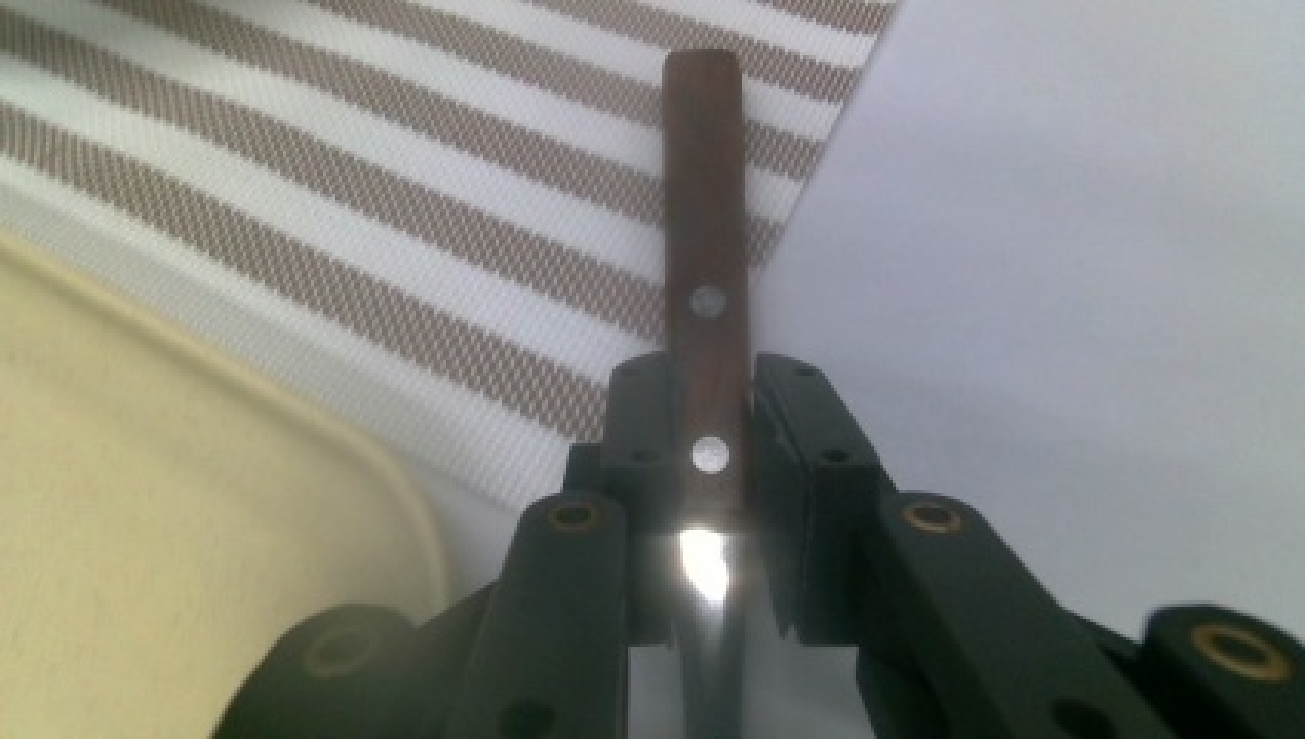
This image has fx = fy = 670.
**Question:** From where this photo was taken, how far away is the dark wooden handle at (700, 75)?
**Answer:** 10.3 cm.

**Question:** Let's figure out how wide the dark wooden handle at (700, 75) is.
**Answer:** 1.1 cm.

